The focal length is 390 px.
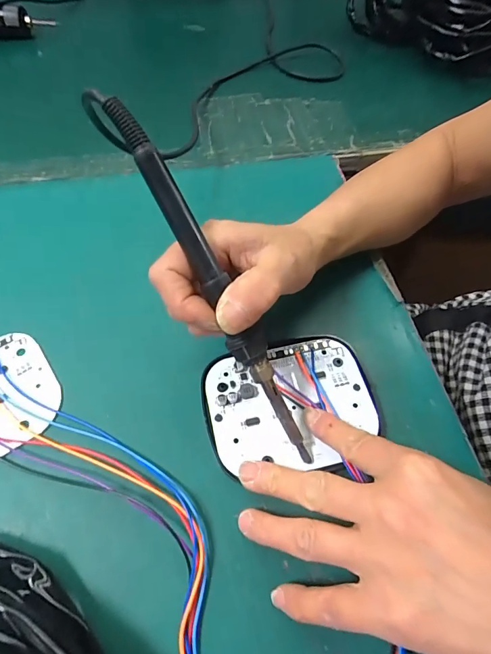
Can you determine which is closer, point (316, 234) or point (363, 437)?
point (363, 437)

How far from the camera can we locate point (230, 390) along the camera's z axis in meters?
0.259

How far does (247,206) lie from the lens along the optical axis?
39.9 centimetres

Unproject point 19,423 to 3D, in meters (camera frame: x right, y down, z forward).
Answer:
(-0.143, 0.061, 0.249)

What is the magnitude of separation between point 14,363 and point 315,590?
23.4cm

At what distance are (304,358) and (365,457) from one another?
3.43 inches

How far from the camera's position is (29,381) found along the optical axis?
0.265 m

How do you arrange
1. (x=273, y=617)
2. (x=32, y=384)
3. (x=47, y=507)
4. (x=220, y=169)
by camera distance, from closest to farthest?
1. (x=273, y=617)
2. (x=47, y=507)
3. (x=32, y=384)
4. (x=220, y=169)

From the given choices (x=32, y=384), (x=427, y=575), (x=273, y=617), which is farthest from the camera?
(x=32, y=384)

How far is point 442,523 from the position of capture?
0.513ft

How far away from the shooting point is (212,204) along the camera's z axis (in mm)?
391

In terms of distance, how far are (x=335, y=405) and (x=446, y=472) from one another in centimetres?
9.1

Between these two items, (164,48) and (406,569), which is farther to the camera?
(164,48)

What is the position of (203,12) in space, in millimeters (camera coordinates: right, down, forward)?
(-61, -463, 575)

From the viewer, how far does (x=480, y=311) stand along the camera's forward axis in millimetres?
434

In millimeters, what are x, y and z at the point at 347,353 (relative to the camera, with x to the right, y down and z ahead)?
(71, 19, 272)

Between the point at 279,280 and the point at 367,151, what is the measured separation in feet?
0.958

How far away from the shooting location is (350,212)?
0.277m

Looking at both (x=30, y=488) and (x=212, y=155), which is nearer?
(x=30, y=488)

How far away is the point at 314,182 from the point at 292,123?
97mm

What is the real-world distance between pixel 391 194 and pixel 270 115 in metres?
0.228

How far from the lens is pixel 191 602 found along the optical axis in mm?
201

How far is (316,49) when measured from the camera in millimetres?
514
